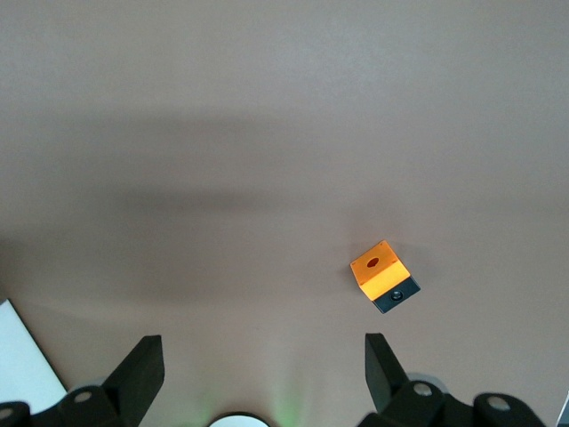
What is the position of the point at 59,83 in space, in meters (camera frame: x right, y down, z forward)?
(-0.316, -0.183, 0.472)

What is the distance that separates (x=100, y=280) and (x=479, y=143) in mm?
648

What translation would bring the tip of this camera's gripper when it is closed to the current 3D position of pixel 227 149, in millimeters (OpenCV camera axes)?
(-77, -157, 346)

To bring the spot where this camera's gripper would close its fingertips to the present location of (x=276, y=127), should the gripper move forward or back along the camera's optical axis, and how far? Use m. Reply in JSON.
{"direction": "forward", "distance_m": 0.337}

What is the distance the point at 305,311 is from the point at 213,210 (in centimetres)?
24.3

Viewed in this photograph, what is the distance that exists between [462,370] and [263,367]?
1.283 ft

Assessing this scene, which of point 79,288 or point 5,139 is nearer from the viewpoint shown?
point 5,139

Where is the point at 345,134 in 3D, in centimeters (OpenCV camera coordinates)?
(8.7, -11.8, 50.8)

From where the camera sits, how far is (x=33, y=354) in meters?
0.600

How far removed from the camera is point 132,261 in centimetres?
56.7

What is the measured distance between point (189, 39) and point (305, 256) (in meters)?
0.364

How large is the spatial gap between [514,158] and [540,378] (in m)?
0.468

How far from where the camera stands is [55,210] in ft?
1.753

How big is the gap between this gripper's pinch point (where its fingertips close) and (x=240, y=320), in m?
0.475

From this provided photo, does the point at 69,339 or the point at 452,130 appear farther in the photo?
the point at 69,339

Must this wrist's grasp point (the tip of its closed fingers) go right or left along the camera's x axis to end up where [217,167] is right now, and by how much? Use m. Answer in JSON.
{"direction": "left", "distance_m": 0.094}

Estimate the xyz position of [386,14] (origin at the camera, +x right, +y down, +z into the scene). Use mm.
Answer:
(133, -267, 454)

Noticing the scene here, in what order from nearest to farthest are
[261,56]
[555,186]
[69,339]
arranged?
[261,56], [555,186], [69,339]

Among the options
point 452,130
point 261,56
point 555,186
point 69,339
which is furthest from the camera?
point 69,339

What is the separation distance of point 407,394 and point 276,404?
0.675m

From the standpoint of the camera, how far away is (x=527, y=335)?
0.645 m

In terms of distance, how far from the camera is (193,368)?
65.0 centimetres

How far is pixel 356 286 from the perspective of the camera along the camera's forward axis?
59.7cm

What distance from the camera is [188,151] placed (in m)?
0.509

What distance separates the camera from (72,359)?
24.91 inches

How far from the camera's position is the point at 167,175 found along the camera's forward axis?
521 mm

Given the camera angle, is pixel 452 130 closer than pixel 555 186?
Yes
